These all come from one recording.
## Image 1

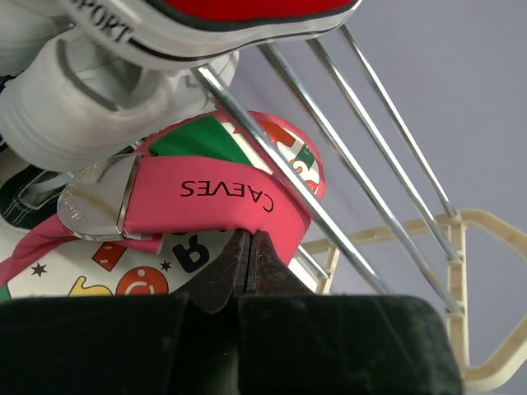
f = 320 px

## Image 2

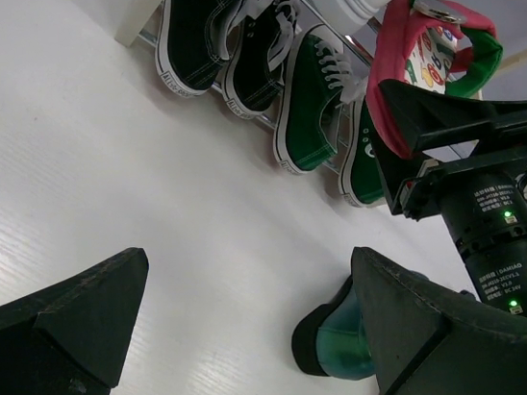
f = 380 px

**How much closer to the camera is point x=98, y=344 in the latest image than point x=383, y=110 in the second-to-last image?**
31 cm.

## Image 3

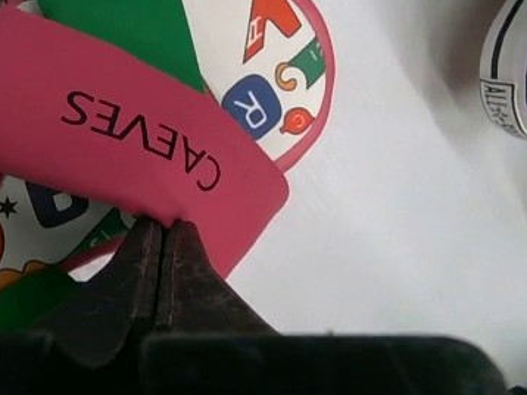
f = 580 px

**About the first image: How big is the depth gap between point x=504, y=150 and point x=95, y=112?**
Approximately 20 cm.

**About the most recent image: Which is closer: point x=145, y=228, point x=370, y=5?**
Point x=145, y=228.

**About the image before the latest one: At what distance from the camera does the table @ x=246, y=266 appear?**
Approximately 46 cm.

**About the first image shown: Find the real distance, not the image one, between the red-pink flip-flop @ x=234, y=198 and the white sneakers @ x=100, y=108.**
Approximately 12 cm.

